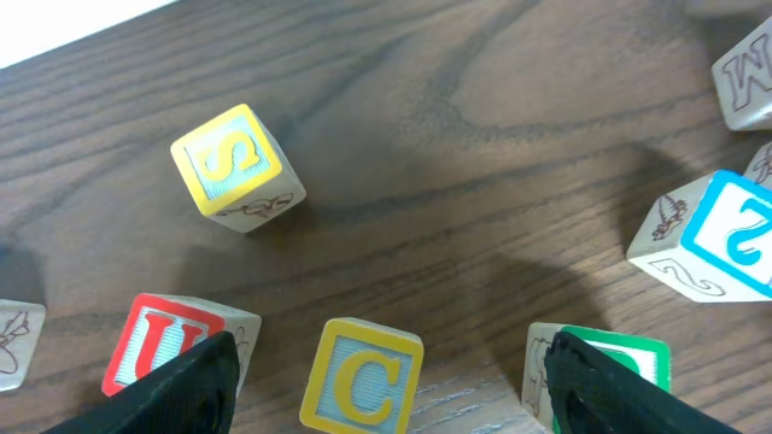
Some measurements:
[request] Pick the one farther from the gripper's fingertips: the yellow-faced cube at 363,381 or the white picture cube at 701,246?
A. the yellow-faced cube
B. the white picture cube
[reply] B
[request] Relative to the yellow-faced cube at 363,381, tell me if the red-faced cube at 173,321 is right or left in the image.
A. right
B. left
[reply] B
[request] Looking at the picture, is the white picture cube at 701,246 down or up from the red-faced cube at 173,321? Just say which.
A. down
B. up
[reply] B
